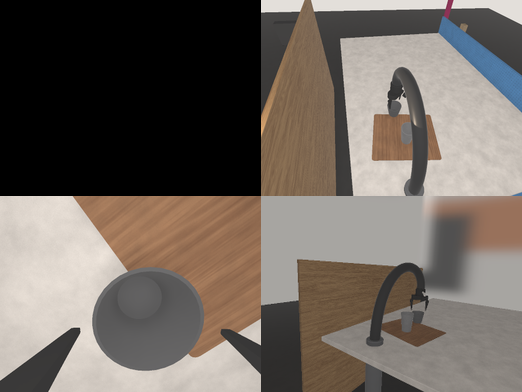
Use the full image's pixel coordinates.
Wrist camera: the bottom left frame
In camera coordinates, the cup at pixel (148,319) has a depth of 18.9 centimetres.
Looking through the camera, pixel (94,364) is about 21.6 centimetres away.
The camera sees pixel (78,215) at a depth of 16.6 centimetres.
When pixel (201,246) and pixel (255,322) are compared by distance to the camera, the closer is pixel (201,246).
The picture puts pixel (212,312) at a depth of 19.9 centimetres.
